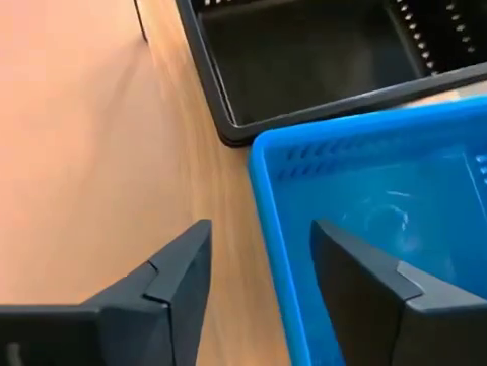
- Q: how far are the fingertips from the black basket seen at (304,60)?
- approx. 0.171 meters
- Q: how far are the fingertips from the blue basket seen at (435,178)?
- approx. 0.161 meters
